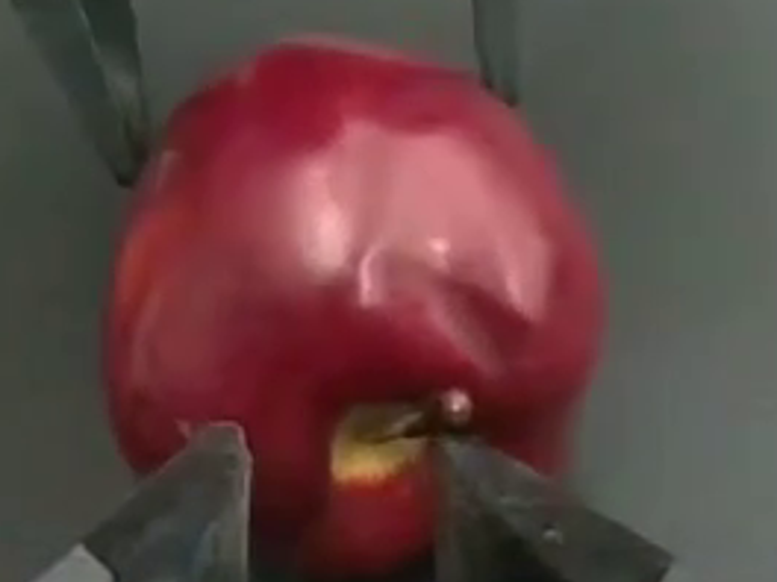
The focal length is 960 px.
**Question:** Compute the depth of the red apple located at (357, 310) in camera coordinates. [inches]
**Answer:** Around 4.5 in.

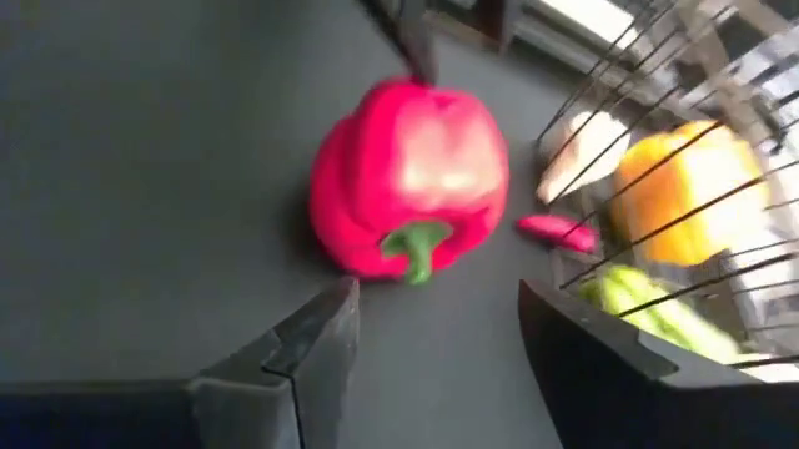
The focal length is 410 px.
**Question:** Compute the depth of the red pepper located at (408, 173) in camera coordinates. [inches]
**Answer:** Around 5.5 in.

